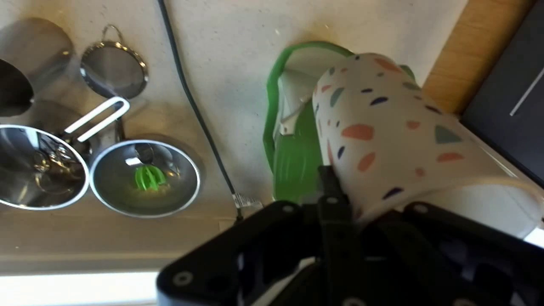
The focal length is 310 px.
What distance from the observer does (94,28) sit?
486 mm

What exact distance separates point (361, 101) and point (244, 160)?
54.9 centimetres

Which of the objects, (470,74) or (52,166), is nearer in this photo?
(52,166)

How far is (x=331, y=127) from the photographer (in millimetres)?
169

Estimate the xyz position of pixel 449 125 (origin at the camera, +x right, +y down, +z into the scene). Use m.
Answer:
(0.077, -0.013, 0.137)

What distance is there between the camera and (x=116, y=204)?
2.041 ft

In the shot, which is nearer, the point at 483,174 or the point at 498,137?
the point at 483,174

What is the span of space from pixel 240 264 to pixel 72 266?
67.7 centimetres

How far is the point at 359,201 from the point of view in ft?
0.407

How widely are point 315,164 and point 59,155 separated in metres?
0.483

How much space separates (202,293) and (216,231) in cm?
72.6

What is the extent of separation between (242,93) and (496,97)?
1.378 metres

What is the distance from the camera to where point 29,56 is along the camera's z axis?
0.391 metres

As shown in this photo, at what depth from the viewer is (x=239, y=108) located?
2.022 feet

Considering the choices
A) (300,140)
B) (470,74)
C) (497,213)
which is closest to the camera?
(497,213)

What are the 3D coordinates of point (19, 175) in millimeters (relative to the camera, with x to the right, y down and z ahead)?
(-465, 40, 572)

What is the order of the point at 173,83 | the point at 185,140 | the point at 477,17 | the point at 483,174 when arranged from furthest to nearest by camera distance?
the point at 477,17 → the point at 185,140 → the point at 173,83 → the point at 483,174

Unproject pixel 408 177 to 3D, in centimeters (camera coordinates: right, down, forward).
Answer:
(5.0, 0.8, 11.5)

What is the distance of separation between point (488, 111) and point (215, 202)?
55.14 inches

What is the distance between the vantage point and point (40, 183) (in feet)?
1.934

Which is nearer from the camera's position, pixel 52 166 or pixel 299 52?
pixel 299 52

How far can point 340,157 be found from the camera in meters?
0.149

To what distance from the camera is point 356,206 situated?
12.7 cm
